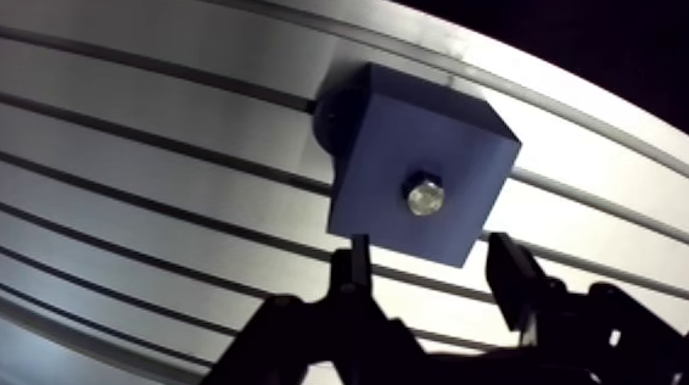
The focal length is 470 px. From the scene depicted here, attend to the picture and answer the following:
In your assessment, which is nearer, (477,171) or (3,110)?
(477,171)

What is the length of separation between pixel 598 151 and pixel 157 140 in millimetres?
292

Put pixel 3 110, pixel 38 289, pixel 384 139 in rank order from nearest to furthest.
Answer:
pixel 384 139
pixel 3 110
pixel 38 289

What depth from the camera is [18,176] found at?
30.4 centimetres

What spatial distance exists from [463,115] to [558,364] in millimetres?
145

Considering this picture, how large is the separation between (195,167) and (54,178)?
0.402ft

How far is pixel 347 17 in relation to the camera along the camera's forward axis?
0.248 metres

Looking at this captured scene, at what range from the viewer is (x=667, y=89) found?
3.007ft

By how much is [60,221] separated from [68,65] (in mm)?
128

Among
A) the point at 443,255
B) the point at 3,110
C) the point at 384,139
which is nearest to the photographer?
the point at 384,139

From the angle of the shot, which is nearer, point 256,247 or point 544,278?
point 544,278

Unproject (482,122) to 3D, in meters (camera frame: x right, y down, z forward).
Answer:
(0.066, -0.034, 0.216)

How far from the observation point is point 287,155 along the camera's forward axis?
0.289 meters

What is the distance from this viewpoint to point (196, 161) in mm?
294

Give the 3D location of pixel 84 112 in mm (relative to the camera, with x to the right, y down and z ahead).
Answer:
(-176, -55, 279)

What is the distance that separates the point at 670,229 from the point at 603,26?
0.756m

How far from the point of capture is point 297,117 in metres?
0.278

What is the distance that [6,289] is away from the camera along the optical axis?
365mm

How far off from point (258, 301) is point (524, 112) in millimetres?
232

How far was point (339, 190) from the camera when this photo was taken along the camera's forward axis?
22.3 centimetres

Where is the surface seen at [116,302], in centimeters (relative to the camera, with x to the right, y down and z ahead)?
(-19.5, 9.3, 35.6)

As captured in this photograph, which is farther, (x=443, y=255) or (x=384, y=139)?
(x=443, y=255)

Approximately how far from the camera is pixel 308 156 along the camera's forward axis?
0.948ft
